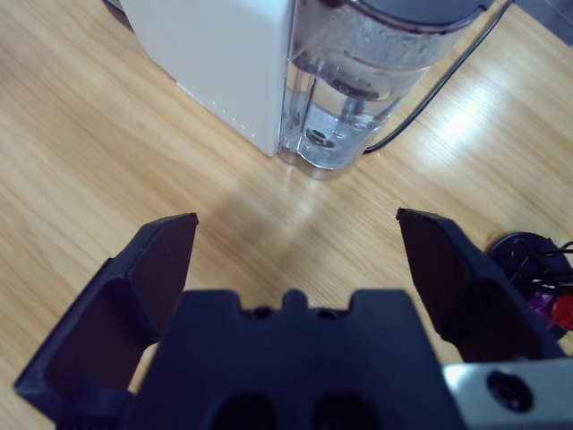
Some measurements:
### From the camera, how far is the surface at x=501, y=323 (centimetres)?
It's 6.8 centimetres away.

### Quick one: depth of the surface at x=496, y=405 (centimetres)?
Close to 4.2 centimetres.

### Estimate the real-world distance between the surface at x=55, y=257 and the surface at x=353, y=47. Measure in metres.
My estimate is 0.271 metres.

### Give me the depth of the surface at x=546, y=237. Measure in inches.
11.0 inches.

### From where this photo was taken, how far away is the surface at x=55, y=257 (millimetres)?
Estimated at 220 millimetres.

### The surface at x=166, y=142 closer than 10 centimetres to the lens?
no

